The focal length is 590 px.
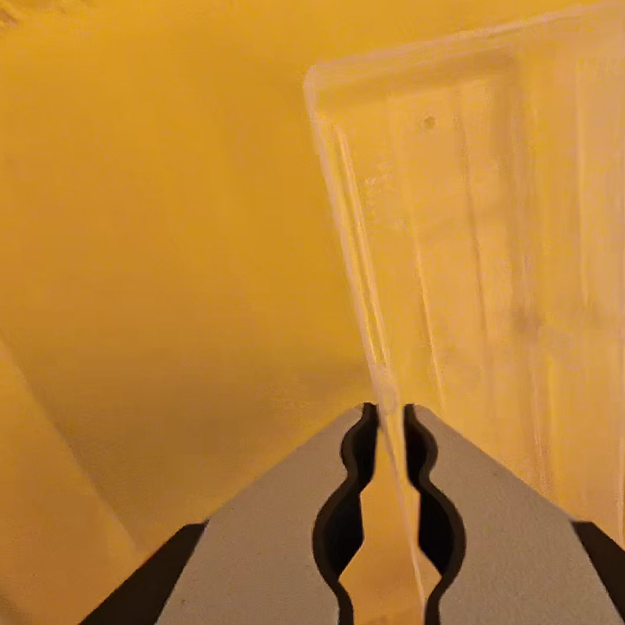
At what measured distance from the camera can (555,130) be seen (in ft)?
0.49

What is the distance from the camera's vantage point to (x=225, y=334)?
0.531 ft

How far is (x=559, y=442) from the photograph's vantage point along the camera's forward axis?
0.17m

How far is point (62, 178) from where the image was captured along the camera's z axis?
0.15m

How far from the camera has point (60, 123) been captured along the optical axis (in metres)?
0.15

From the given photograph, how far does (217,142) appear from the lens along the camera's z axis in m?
0.15

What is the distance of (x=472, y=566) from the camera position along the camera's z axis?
0.256 feet

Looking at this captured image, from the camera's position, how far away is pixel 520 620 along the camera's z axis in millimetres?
68

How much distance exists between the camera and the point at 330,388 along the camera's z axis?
16.6 cm
